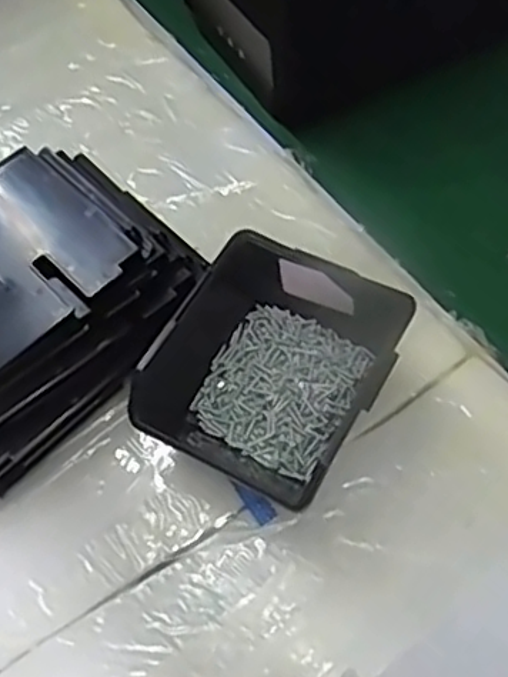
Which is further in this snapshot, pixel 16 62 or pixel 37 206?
pixel 16 62

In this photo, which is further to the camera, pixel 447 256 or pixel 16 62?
pixel 16 62

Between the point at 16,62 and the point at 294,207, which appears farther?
the point at 16,62

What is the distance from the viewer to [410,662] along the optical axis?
0.408 m

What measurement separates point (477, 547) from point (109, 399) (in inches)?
9.08

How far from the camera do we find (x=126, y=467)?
0.477m

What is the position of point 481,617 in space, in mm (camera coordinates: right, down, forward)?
(119, 145, 415)

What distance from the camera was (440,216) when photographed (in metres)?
0.599

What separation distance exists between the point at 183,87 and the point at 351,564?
15.63 inches

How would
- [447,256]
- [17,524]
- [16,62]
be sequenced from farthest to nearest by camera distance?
1. [16,62]
2. [447,256]
3. [17,524]

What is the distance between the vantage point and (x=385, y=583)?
1.406 ft

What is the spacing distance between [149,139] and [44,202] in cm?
15.1

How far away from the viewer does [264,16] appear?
0.589 m

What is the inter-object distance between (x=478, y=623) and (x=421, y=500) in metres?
0.070

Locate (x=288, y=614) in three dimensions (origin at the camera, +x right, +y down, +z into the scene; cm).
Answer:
(1.9, 14.7, 42.6)

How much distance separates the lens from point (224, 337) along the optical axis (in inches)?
19.80

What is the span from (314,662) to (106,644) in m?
0.110

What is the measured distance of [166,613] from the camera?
0.435 metres

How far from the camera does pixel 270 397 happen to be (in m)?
0.476

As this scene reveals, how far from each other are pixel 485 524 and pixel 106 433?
0.228m

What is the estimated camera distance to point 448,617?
1.367 ft

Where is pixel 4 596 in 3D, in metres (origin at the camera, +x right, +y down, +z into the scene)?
(-0.136, 0.141, 0.445)

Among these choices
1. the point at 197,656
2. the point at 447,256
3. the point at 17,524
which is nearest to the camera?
the point at 197,656
